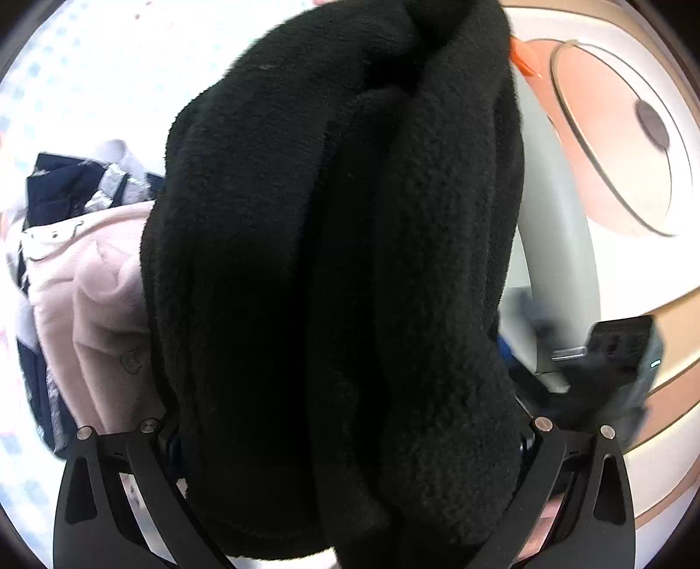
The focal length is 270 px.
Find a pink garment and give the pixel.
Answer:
(101, 285)

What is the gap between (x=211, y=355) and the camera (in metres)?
0.050

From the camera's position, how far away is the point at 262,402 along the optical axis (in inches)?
2.06

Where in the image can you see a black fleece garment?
[333,263]

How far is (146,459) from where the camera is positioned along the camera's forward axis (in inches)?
2.02

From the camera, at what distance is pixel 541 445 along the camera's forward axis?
0.180ft

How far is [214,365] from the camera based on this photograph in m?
0.050

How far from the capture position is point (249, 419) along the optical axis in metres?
0.052
